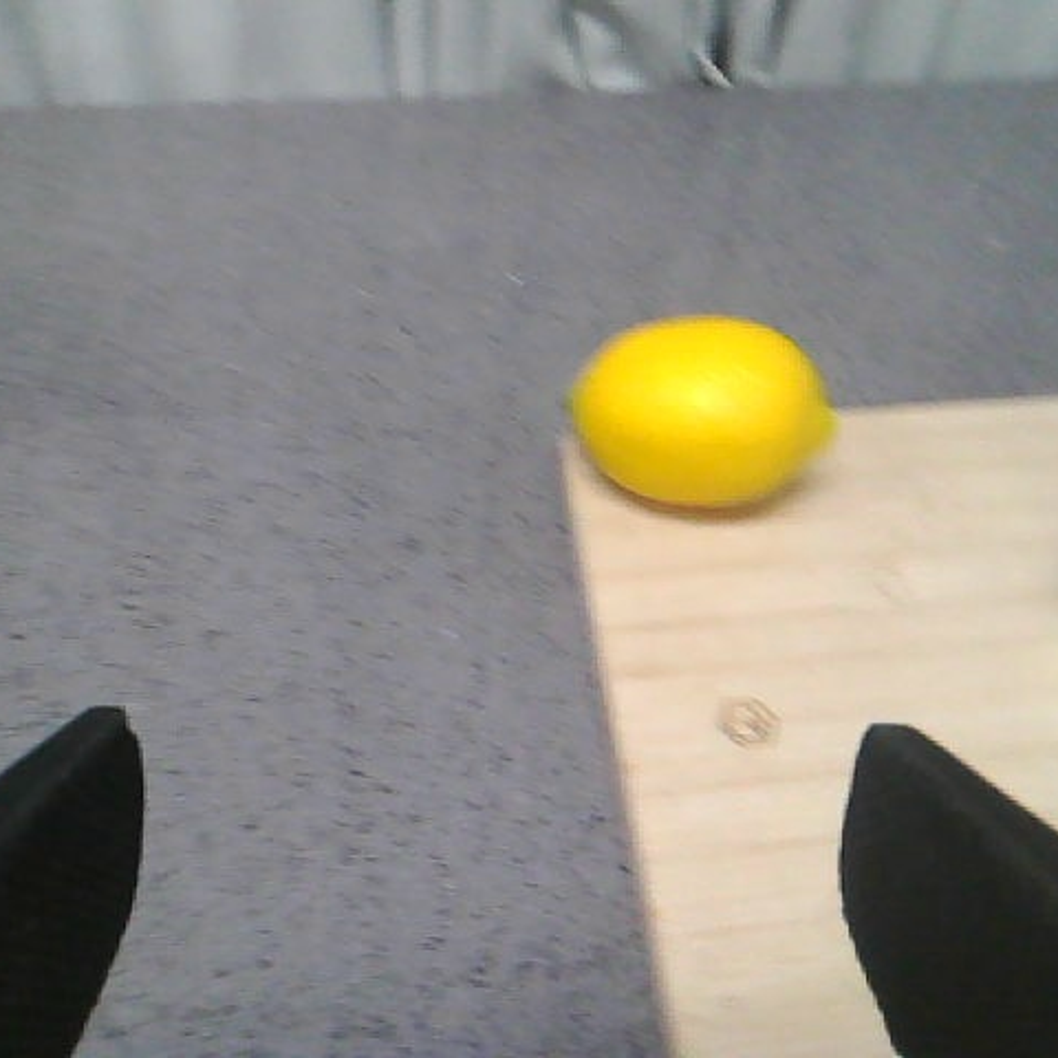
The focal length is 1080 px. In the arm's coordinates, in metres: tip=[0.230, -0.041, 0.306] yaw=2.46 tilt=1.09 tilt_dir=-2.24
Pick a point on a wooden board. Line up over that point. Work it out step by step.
Wooden board: at (944, 664)
Going straight down, the gripper lands: below the image
Offset right in the image ≈ 0.145 m
Offset up in the image ≈ 0.140 m
Image right, in the arm's axes = (cos(yaw), sin(yaw)) = (cos(2.46), sin(2.46)) = (-0.777, 0.630)
Image up, in the arm's axes = (-sin(yaw), cos(yaw)) = (-0.630, -0.777)
Move = offset right · image right + offset up · image up = 0.145 · (-0.777, 0.630) + 0.140 · (-0.630, -0.777) = (-0.201, -0.017) m
Target = tip + move = (0.230, -0.041) + (-0.201, -0.017) = (0.029, -0.058) m
Length of the move = √((-0.201)² + (-0.017)²) = 0.202 m
Lined up before moving (within 0.02 m)? 0.202 ≥ 0.02, so no
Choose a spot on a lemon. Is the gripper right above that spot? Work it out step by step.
Lemon: at (702, 411)
Going straight down, the gripper lands: below the image
Offset right in the image ≈ 0.066 m
Offset up in the image ≈ 0.201 m
Image right, in the arm's axes = (cos(yaw), sin(yaw)) = (cos(2.46), sin(2.46)) = (-0.777, 0.630)
Image up, in the arm's axes = (-sin(yaw), cos(yaw)) = (-0.630, -0.777)
Move = offset right · image right + offset up · image up = 0.066 · (-0.777, 0.630) + 0.201 · (-0.630, -0.777) = (-0.178, -0.115) m
Target = tip + move = (0.230, -0.041) + (-0.178, -0.115) = (0.052, -0.156) m
Length of the move = √((-0.178)² + (-0.115)²) = 0.212 m
Lined up (within 0.02 m)? 0.212 ≥ 0.02, so no
